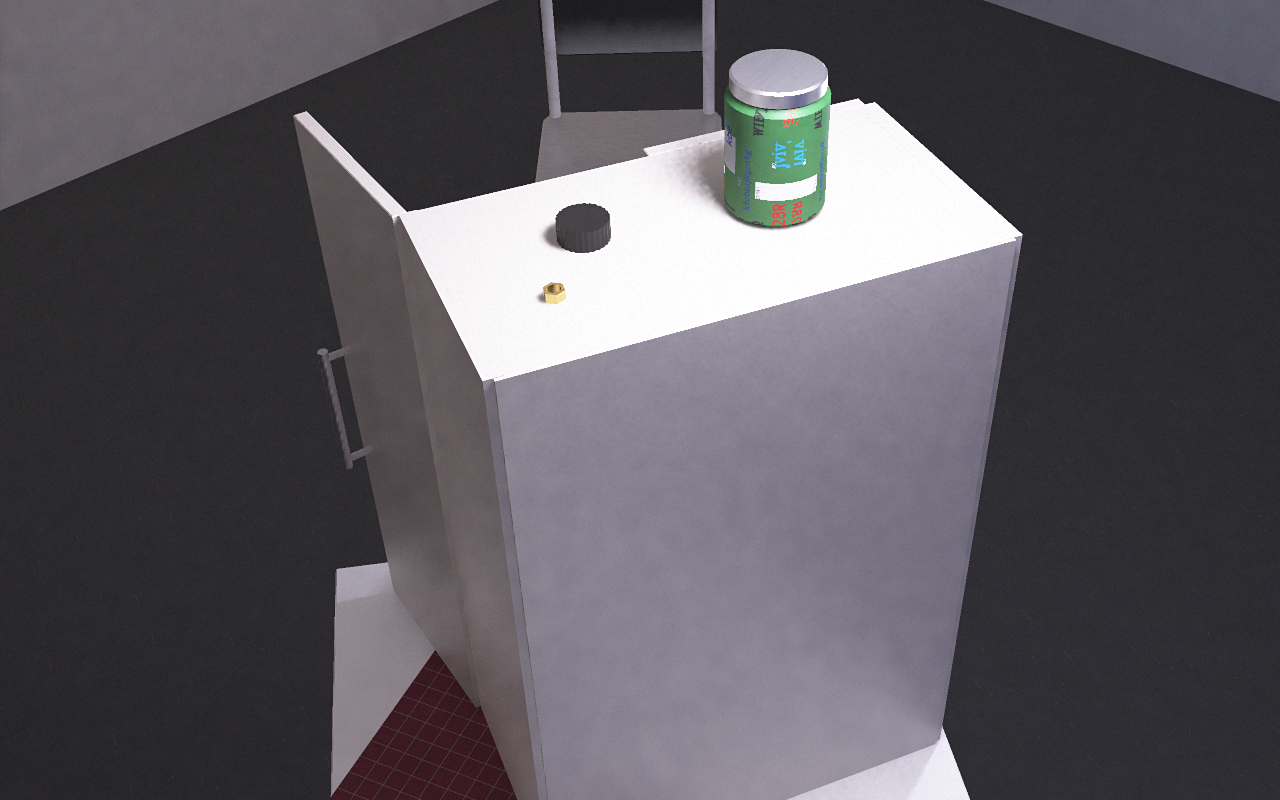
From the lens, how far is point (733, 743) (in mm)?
1426

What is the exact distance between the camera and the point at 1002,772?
2588 mm

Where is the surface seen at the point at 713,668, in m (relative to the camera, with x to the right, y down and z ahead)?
(0.069, 0.251, 1.339)

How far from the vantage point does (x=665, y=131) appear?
3.479 meters

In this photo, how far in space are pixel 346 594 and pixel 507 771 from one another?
35.0 centimetres

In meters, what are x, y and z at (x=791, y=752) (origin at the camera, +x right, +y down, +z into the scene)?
(0.156, 0.363, 1.476)

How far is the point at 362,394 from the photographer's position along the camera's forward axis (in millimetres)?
1529

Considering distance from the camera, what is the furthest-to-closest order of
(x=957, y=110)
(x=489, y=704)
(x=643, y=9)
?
(x=957, y=110) → (x=643, y=9) → (x=489, y=704)

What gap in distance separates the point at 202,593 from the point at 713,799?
71.28 inches

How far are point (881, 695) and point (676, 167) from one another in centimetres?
59.4

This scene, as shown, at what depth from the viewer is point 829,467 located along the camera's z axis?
1.230m

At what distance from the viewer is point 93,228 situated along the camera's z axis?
13.407 ft

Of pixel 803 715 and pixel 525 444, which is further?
pixel 803 715

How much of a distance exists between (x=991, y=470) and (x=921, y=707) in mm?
1753

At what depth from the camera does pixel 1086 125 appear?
4.340 metres

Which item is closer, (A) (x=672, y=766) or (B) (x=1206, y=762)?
(A) (x=672, y=766)

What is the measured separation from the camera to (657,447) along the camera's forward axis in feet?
3.731
